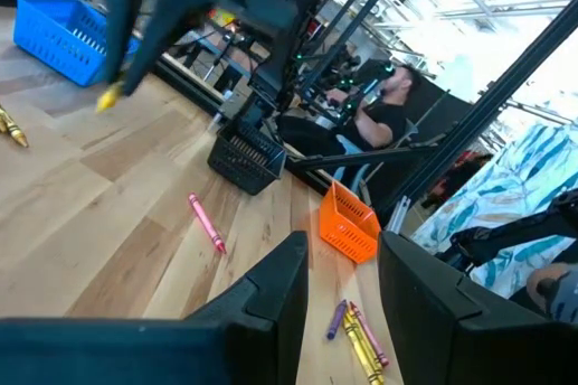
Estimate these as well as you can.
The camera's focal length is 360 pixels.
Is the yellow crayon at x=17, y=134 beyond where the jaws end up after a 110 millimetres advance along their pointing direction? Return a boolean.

true

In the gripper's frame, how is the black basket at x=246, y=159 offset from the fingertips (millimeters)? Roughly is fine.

left by 111 millimetres; down by 88 millimetres; forward by 412 millimetres

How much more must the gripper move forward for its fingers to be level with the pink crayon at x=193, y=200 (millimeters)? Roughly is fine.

310 millimetres

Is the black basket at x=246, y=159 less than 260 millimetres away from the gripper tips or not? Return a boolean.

false

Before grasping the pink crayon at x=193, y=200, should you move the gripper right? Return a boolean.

false

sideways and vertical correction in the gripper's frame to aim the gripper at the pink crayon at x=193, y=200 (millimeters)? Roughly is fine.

left by 158 millimetres; down by 111 millimetres

